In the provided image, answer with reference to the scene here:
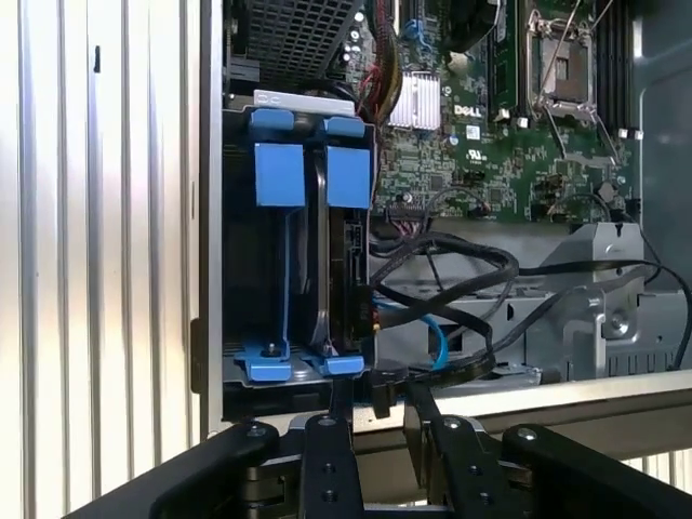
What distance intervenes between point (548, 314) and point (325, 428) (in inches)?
7.87

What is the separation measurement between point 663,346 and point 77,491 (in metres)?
0.44

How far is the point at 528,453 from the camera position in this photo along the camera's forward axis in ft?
0.34

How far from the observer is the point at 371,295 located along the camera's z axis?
188 millimetres

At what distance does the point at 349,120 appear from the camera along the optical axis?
0.18m

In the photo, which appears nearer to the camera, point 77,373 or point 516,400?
point 516,400

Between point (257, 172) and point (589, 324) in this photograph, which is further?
point (589, 324)

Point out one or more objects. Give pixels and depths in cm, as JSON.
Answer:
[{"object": "disk", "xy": [348, 178], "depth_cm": 18.7}]

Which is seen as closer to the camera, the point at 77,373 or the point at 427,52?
the point at 77,373

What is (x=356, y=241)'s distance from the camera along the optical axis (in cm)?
19.3

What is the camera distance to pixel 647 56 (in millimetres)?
412

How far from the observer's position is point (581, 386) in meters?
0.21

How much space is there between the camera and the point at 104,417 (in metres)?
0.30

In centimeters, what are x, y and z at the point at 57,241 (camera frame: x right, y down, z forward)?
(-19.6, -1.6, 28.9)

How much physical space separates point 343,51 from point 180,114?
132 mm

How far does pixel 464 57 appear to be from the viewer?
1.185 ft

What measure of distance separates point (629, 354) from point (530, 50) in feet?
0.89

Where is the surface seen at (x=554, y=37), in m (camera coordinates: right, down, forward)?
(0.192, -0.210, 0.389)
